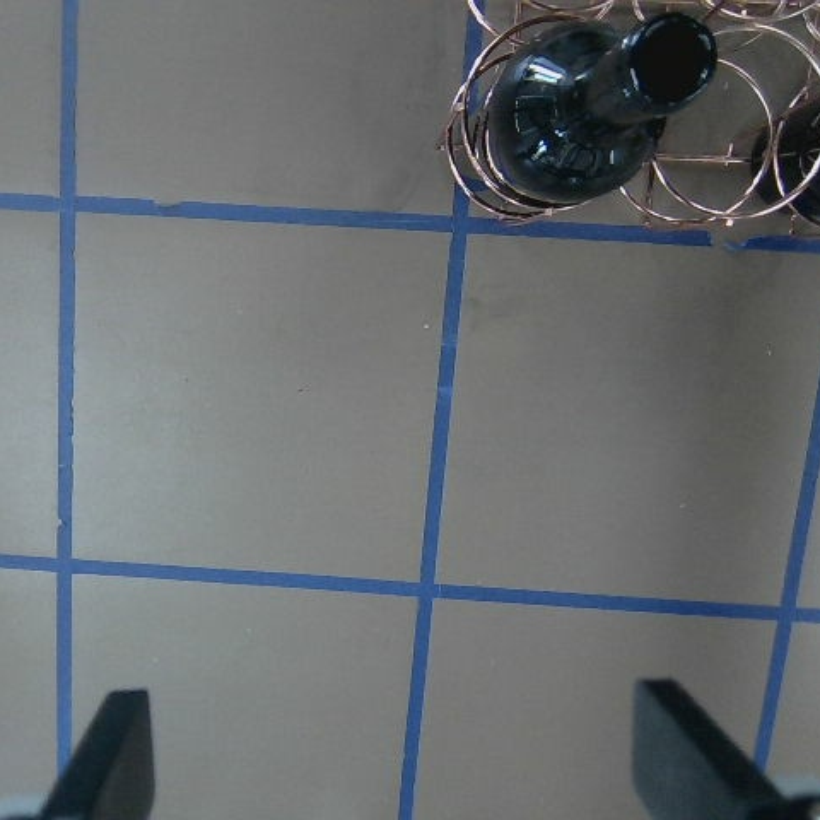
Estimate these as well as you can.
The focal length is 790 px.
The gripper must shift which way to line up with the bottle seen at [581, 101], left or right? The answer is right.
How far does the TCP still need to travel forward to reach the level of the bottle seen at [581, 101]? 134 mm.
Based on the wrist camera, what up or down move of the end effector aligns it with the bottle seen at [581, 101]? I'd say 156 mm up.
